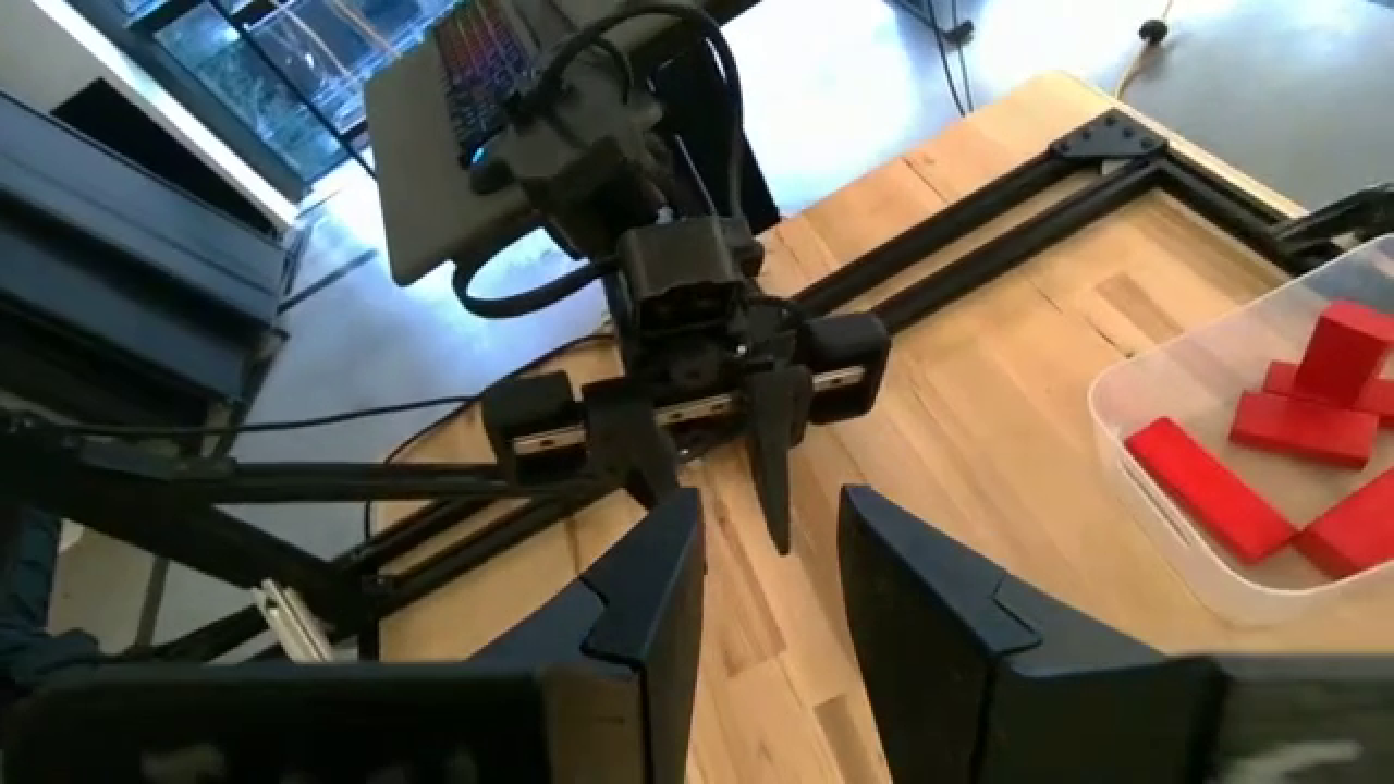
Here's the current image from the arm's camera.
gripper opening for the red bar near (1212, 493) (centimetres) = 3.2
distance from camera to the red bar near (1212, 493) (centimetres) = 39.2
